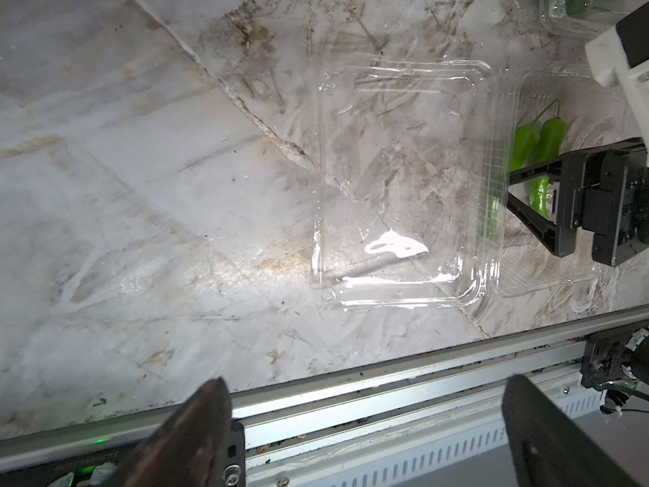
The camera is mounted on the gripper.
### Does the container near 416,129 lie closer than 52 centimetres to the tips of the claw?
yep

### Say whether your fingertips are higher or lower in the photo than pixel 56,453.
higher

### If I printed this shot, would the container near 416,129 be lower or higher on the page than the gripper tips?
higher

